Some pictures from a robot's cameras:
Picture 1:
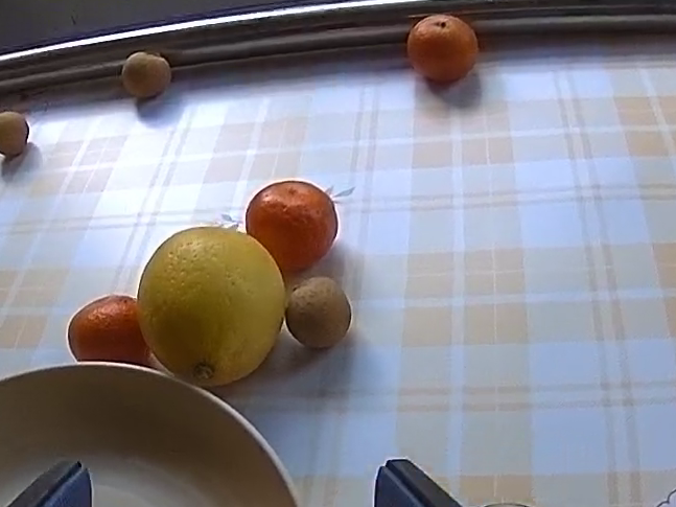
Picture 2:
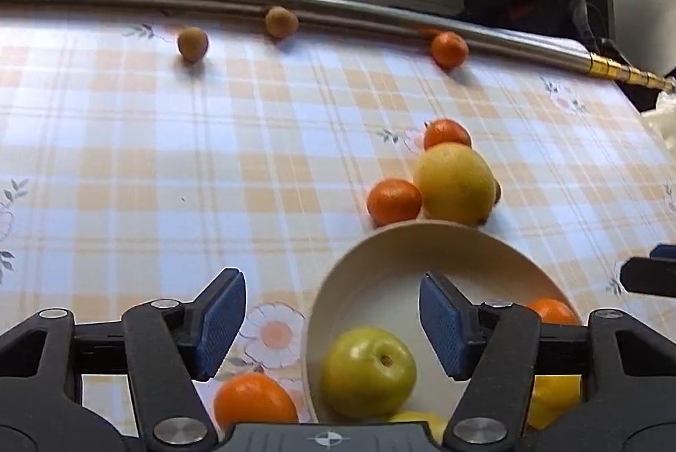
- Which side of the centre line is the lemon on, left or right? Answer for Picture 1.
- Left
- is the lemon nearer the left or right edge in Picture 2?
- Right
